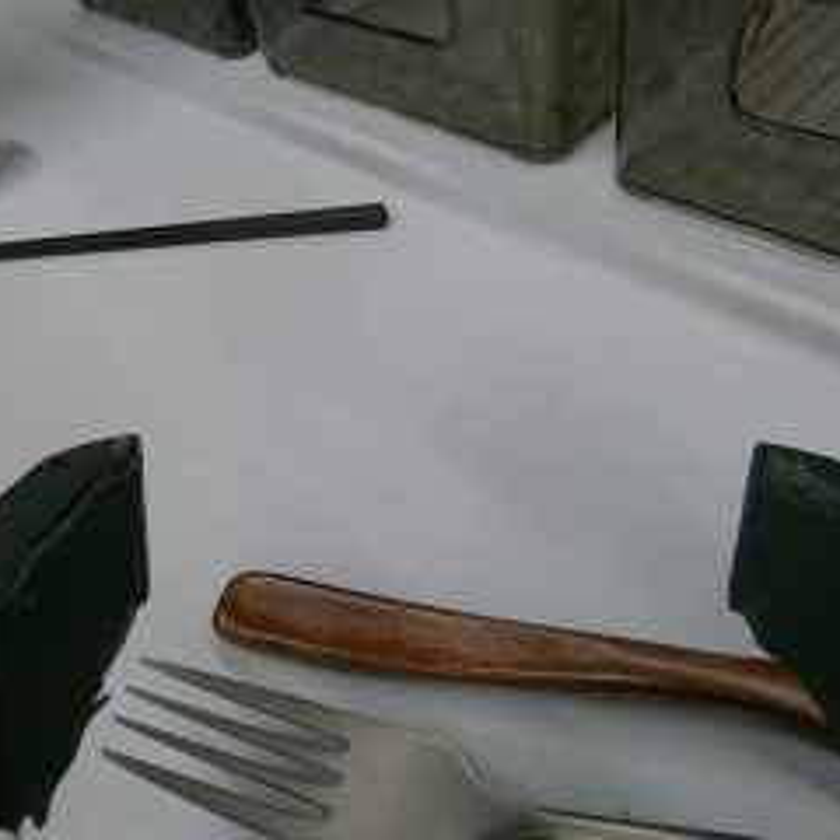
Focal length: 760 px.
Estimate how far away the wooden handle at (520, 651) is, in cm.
14.2
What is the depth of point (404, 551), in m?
0.162
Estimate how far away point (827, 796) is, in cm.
11.9
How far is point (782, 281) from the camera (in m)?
0.188
